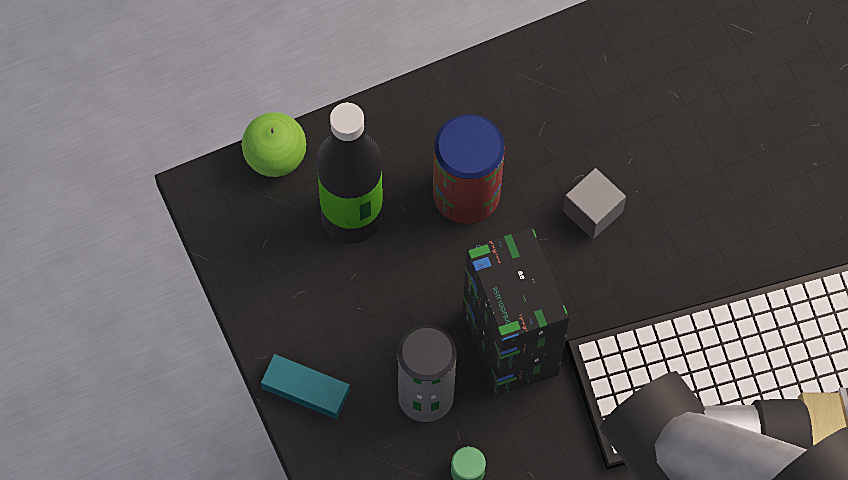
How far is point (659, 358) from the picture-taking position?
7.631ft

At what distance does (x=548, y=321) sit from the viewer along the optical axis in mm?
2182

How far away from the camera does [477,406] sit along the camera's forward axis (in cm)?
232.5

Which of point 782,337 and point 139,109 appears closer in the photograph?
point 782,337

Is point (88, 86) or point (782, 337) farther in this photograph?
point (88, 86)

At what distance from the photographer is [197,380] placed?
2.964 meters

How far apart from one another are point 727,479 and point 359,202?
0.531m

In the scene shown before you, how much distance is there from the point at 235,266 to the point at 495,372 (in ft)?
0.929

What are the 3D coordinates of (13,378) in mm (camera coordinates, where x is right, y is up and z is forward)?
(-496, -167, 2963)

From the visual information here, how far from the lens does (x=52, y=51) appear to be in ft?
10.246

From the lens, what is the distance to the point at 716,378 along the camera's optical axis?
7.609 feet

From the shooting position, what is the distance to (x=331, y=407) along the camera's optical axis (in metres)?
2.304

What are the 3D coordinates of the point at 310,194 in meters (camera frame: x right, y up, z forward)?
(-0.111, 0.045, 2.403)

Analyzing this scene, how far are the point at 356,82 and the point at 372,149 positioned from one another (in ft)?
2.868

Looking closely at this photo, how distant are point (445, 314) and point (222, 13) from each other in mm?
910

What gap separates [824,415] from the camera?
2.054m

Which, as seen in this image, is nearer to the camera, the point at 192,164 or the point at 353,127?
the point at 353,127
